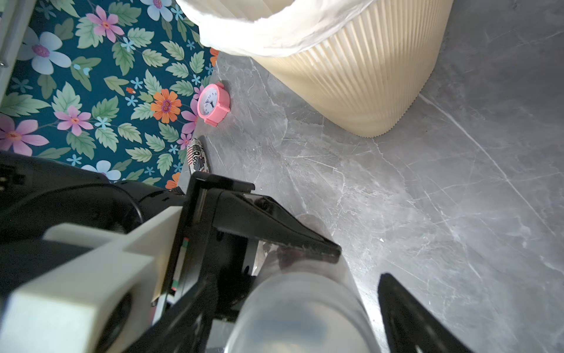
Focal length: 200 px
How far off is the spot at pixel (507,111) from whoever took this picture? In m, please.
0.287 metres
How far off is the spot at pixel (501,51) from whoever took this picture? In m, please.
0.302 metres
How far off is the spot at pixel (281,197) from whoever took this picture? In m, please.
0.460 metres
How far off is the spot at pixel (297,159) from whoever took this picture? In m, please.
0.456 metres
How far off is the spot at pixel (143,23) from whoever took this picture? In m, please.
0.567 metres
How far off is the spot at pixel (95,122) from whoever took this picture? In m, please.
0.543 metres
